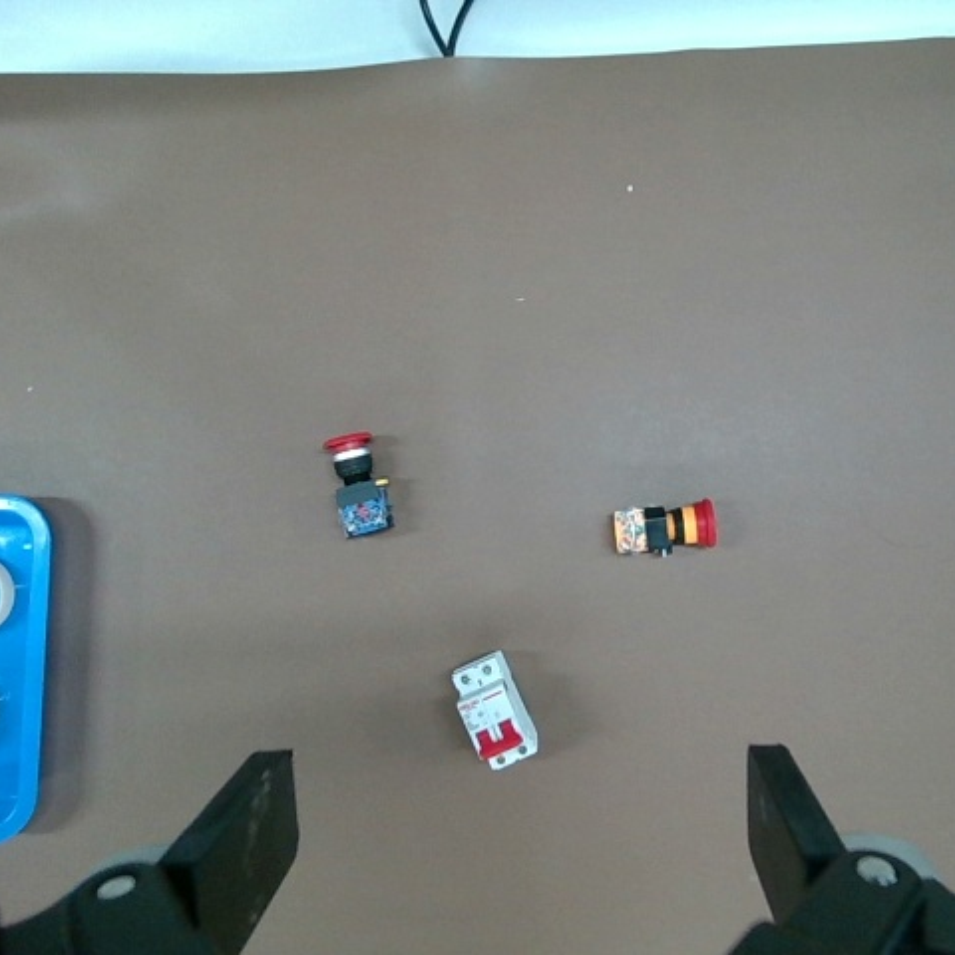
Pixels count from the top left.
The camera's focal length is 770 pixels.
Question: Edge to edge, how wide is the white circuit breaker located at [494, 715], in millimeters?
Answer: 44 millimeters

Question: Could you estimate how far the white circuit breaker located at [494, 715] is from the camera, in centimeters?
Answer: 54.4 centimeters

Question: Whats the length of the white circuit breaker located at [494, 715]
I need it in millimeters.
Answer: 78 millimeters

